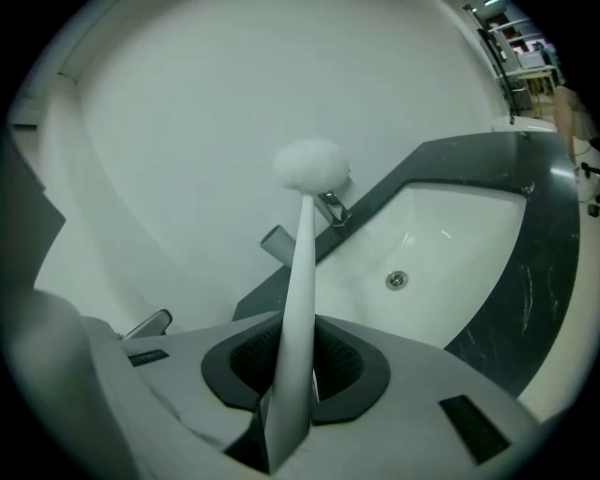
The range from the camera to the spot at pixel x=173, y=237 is 16.7 inches.
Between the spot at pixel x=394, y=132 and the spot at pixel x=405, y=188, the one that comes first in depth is the spot at pixel x=405, y=188.
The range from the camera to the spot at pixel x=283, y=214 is 18.8 inches.
